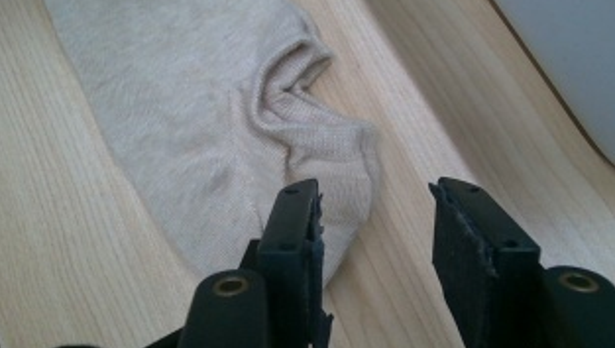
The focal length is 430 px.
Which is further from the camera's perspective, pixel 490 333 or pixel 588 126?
pixel 588 126

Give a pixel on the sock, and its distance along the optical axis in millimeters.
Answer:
[191,113], 169 millimeters

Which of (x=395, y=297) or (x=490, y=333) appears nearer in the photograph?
(x=490, y=333)

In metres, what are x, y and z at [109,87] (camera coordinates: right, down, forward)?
(-0.078, -0.034, 0.175)

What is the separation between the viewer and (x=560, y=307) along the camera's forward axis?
0.058 meters

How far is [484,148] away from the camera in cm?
15.6

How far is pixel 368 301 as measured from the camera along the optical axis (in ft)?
0.484

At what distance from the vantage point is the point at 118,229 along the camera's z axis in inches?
6.36

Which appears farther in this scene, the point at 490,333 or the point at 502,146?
the point at 502,146

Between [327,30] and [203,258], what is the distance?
0.100m

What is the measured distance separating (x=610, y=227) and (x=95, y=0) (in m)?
0.220

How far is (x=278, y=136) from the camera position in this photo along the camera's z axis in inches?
6.45

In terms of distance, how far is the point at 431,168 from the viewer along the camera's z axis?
0.156 metres

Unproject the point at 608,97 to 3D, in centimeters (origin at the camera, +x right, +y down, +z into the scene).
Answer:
(9.6, -2.5, 12.9)

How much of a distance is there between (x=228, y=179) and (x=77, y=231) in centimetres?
5.8

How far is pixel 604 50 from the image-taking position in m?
0.121

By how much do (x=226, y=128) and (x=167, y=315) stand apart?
7.1 cm

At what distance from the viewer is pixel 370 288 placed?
0.487 feet
